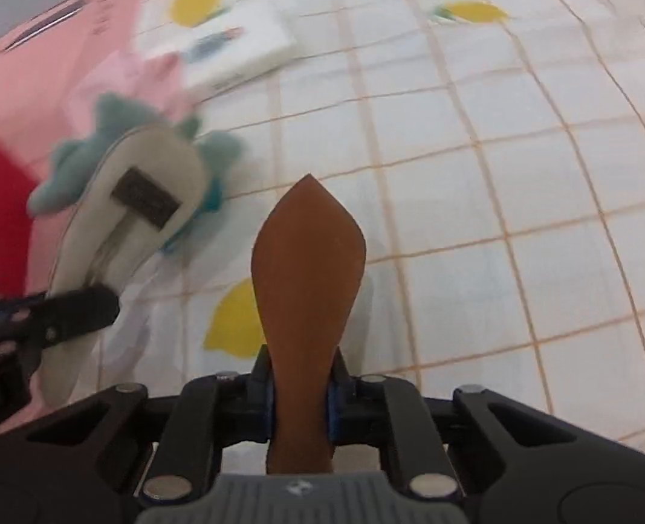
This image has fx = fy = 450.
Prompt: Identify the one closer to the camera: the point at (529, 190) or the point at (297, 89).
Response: The point at (529, 190)

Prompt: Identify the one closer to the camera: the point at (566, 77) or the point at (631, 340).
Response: The point at (631, 340)

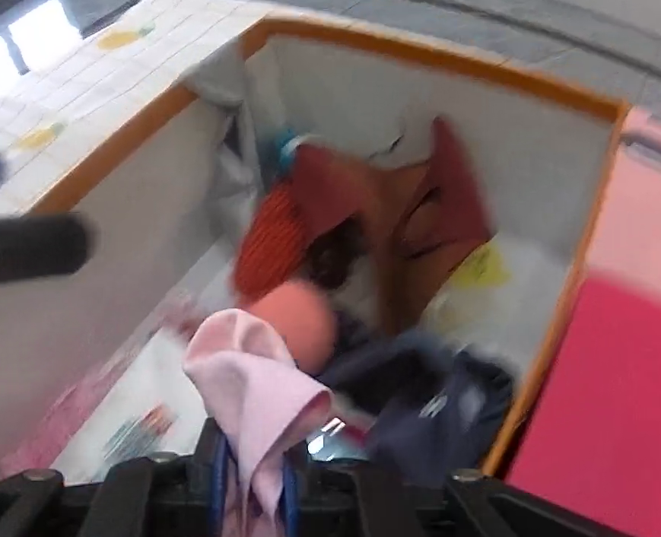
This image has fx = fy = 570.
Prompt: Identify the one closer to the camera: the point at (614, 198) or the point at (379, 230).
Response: The point at (379, 230)

